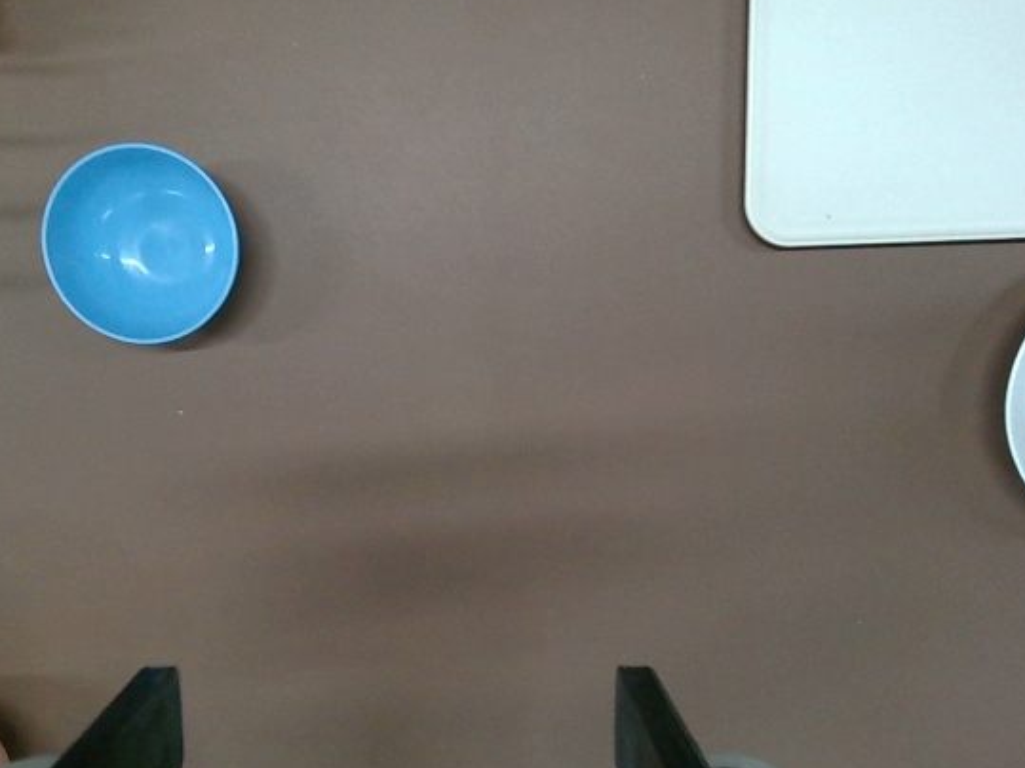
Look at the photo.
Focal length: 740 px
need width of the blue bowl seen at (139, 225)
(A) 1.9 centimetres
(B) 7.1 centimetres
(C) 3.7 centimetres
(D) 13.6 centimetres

D

